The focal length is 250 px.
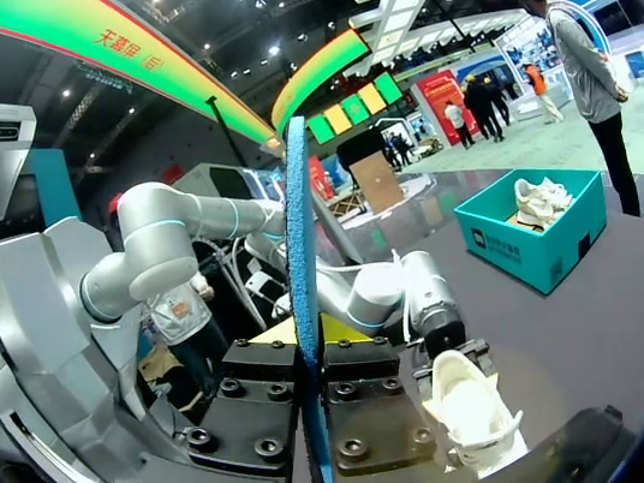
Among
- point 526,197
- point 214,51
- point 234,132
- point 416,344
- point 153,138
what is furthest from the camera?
point 234,132

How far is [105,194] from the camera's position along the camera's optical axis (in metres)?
5.214

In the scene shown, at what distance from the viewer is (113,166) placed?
5.291 metres

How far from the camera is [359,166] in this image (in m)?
4.854

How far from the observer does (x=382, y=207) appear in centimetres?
502.9

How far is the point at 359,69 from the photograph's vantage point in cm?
644.2

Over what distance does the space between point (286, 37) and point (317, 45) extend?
1.081 m

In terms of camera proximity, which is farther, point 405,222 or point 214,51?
point 214,51

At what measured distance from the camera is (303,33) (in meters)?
5.071

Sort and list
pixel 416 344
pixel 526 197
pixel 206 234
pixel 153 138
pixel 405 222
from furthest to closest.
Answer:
pixel 153 138 → pixel 405 222 → pixel 526 197 → pixel 206 234 → pixel 416 344

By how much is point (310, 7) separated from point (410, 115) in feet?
14.070

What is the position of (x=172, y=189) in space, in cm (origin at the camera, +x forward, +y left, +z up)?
(39.5, 26.9, 9.1)

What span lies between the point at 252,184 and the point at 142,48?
182.49 inches

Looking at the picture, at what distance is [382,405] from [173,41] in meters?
6.403

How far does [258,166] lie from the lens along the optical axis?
24.064 ft

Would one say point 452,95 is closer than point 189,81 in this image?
No

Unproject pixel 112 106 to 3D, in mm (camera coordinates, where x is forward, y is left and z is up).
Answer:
(3847, 4981, 3124)

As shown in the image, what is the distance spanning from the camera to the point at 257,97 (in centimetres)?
662.9

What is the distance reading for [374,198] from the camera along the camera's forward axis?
5.008 m

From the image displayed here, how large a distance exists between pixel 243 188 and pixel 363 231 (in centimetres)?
339.4

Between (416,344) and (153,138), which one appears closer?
(416,344)

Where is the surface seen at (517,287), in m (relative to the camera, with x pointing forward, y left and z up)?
(0.437, -0.434, -0.111)

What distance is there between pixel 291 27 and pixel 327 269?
6.847m
